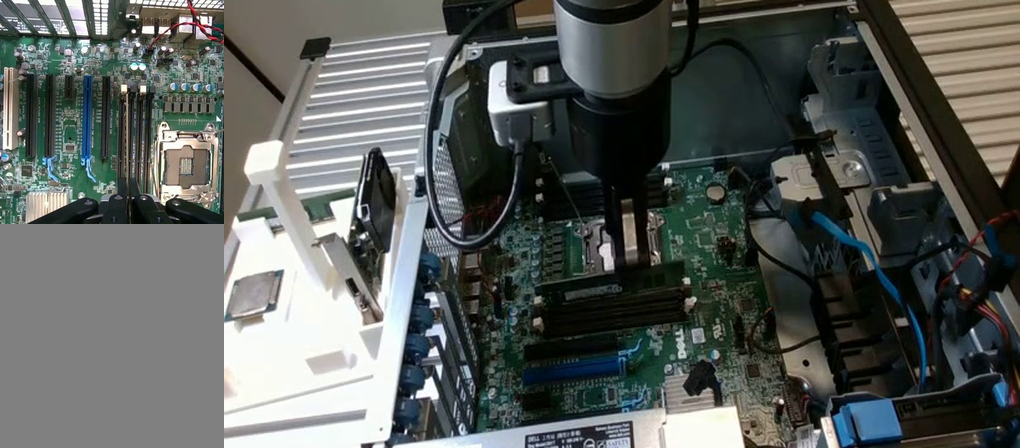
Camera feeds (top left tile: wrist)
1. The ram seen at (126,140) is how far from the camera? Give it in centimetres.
20.3 cm
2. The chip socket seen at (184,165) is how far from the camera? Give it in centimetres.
21.3 cm
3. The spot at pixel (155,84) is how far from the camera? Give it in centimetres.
21.3 cm
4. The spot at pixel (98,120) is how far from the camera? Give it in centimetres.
21.0 cm
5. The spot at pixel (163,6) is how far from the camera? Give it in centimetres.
17.7 cm
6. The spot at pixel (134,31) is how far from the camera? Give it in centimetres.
19.9 cm
